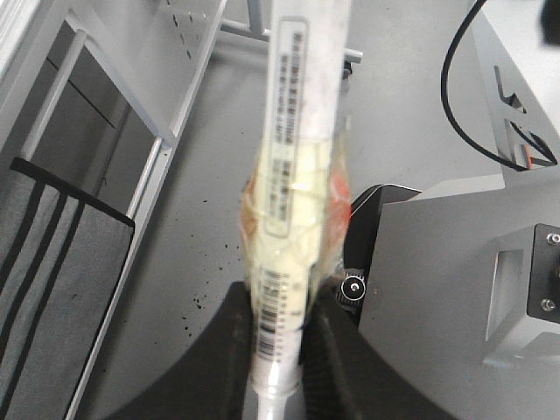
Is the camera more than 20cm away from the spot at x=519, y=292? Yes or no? yes
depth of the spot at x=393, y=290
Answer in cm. 75.5
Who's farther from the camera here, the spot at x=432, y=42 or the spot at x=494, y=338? spot at x=432, y=42
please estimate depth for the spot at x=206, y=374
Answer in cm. 7.2
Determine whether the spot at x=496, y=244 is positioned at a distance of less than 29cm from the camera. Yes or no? no
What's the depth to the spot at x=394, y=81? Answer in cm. 118.0
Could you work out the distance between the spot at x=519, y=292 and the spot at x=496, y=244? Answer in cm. 19.5
